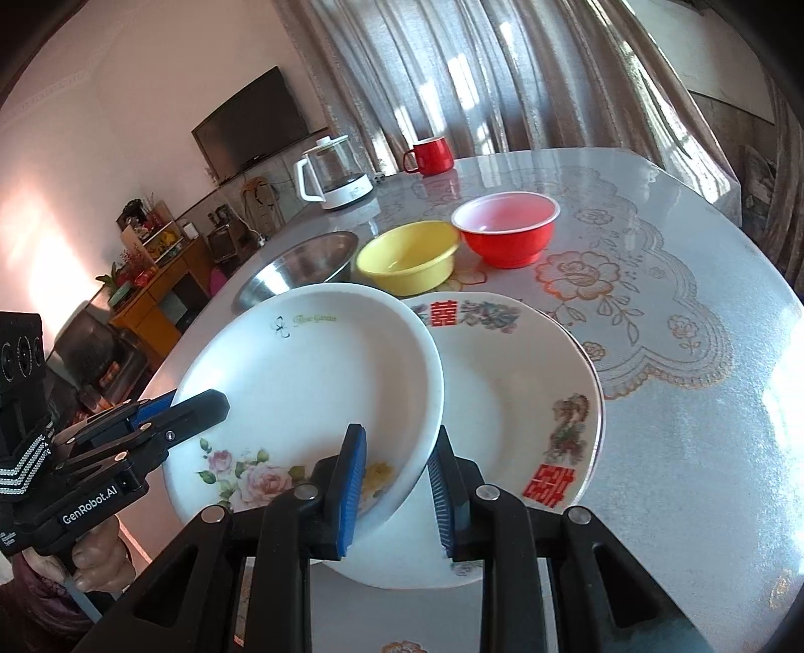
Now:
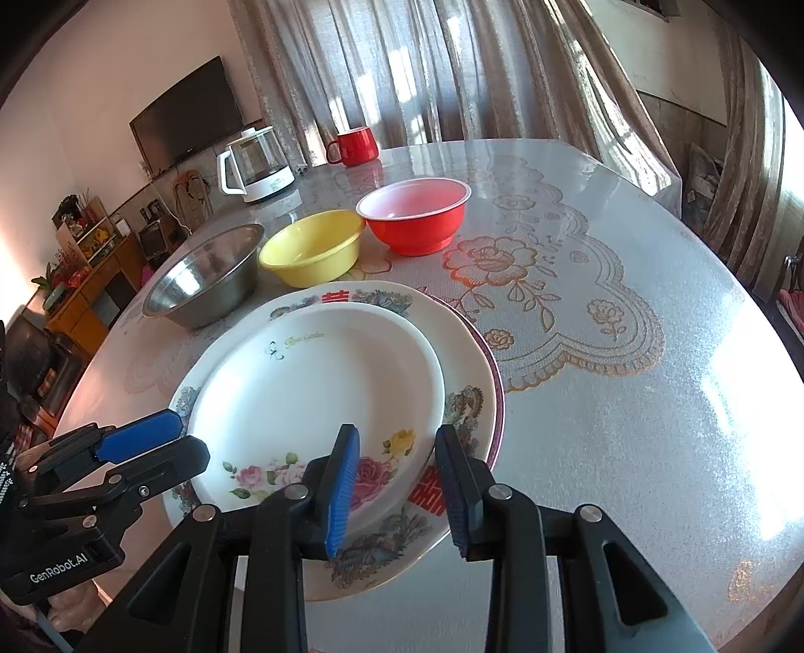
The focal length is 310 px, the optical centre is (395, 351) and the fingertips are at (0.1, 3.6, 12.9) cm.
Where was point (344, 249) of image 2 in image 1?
[445, 260]
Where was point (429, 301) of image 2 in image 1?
[535, 313]
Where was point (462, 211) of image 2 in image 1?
[551, 226]
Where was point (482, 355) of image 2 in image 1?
[587, 366]
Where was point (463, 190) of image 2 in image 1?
[551, 206]
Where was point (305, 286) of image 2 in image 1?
[406, 294]
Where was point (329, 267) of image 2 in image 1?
[429, 277]
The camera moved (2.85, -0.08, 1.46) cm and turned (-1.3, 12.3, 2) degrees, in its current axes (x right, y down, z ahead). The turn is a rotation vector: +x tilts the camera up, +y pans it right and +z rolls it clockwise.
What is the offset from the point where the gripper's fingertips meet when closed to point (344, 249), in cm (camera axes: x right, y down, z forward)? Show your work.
Same point in image 1: (445, 260)
Lens distortion: too large to triangulate
Estimated depth ≈ 26.7 cm
Right of the camera ≈ -4.6 cm
Down from the camera ≈ -9.2 cm
From the fingertips = (right, down, depth) − fingertips = (-4.6, -9.2, 26.7) − (0.1, 3.6, 12.9) = (-4.7, -12.8, 13.8) cm
Would the fingertips close on that exact spot? no
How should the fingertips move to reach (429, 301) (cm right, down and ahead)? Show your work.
Same point in image 1: (535, 313)
Lens distortion: too large to triangulate
Estimated depth ≈ 18.5 cm
Right of the camera = (x − centre x) × depth ÷ focal length = (429 − 395) × 18.5 ÷ 310 = 2.0 cm
Down from the camera = (y − centre y) × depth ÷ focal length = (301 − 351) × 18.5 ÷ 310 = -3.0 cm
From the fingertips = (right, down, depth) − fingertips = (2.0, -3.0, 18.5) − (0.1, 3.6, 12.9) = (1.9, -6.6, 5.6) cm
Would the fingertips close on that exact spot? no
